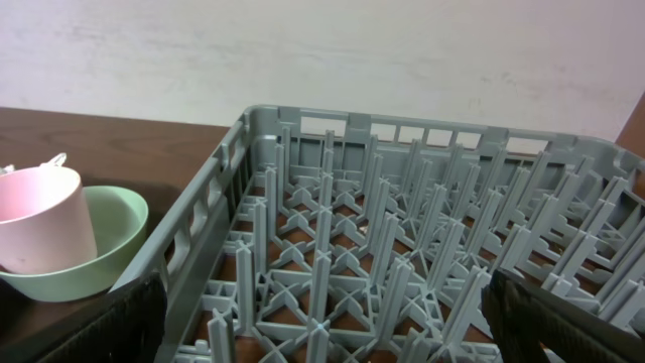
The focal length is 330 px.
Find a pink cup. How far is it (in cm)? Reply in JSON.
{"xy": [47, 245], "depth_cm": 24.2}
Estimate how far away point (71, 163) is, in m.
0.47
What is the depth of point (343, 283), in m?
0.30
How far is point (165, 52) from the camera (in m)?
0.56
